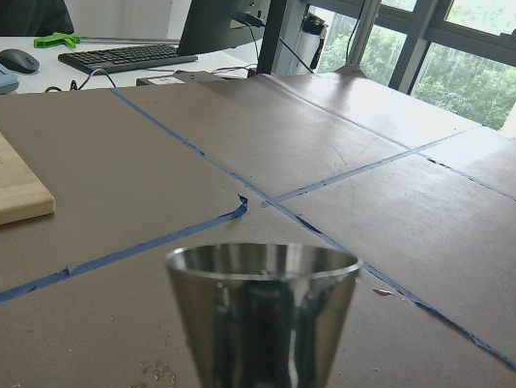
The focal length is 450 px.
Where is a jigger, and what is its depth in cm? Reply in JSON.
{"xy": [263, 307], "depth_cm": 17.7}
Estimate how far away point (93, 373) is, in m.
0.302
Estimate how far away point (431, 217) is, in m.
0.607
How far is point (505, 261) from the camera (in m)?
0.541
